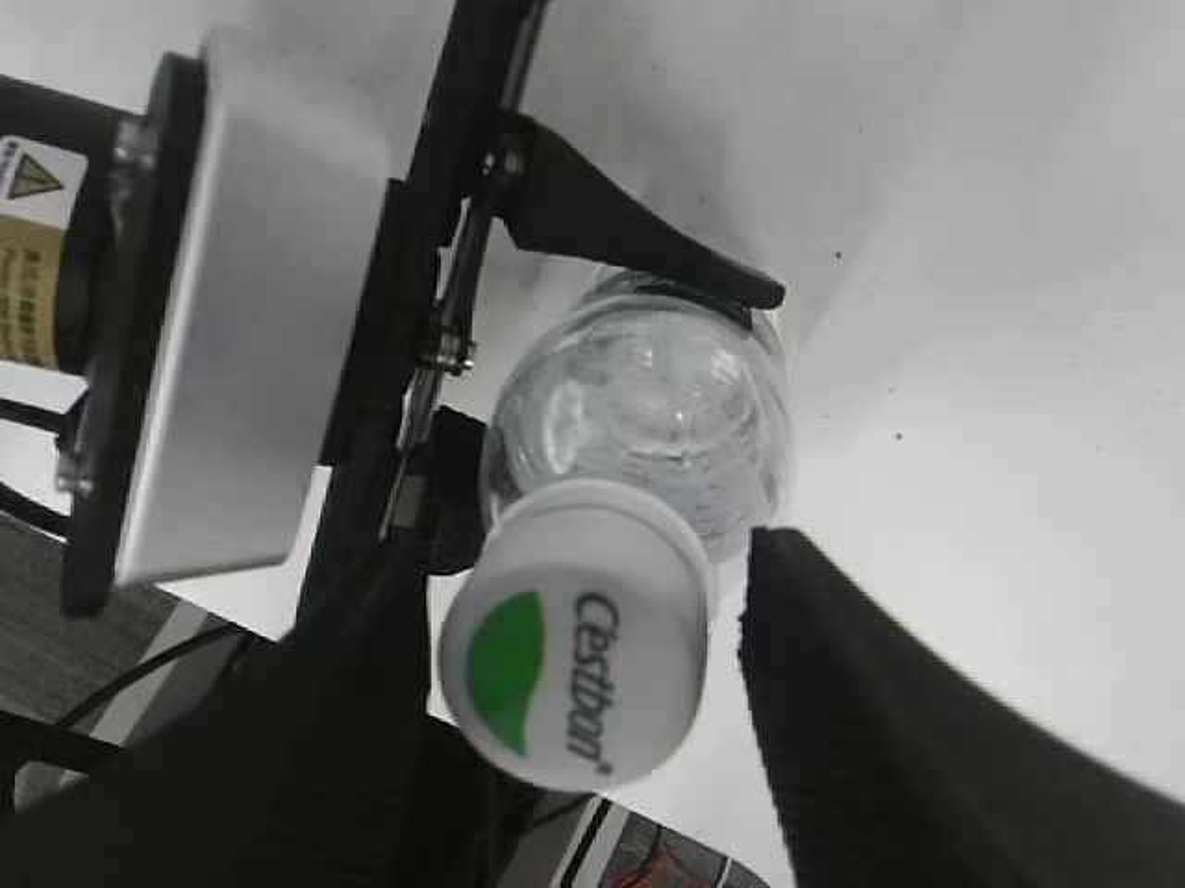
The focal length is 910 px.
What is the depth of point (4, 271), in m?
0.164
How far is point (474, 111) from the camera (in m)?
0.185
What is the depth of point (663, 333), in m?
0.169
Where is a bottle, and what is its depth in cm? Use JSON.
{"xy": [636, 461], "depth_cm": 15.6}
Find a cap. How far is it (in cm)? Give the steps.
Pixel: (574, 642)
Edges: (547, 784), (608, 482)
Size in the image = √((608 - 547)² + (784 - 482)²) = 308 px
True size ≈ 3.6 cm
Depth = focal length × true size / size in the image = 910 × 3.6 / 308 = 10.6 cm
